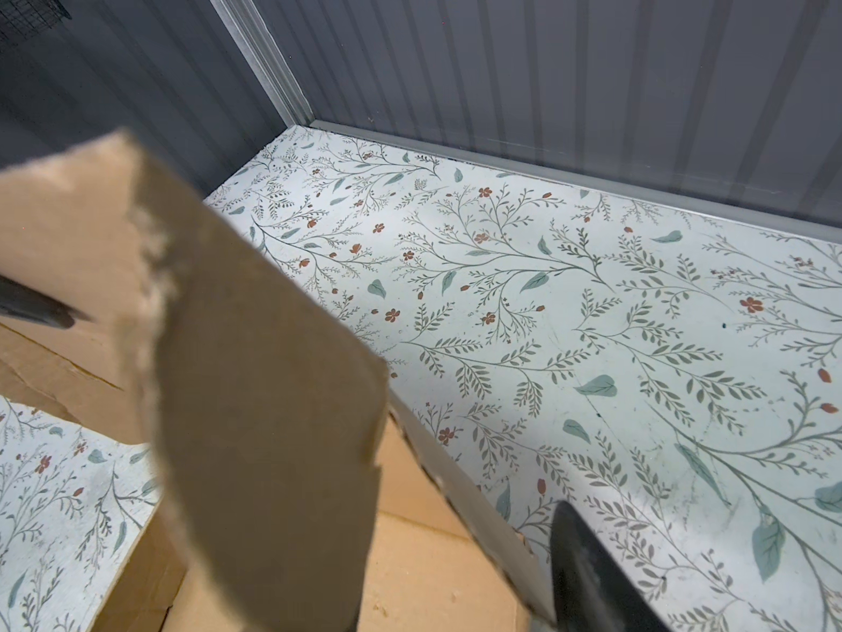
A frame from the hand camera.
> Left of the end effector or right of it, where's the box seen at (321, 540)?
My answer: left.
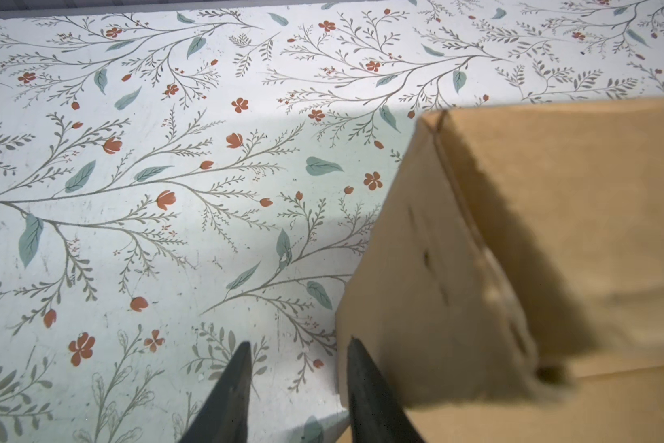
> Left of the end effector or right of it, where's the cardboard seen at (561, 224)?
My answer: right.
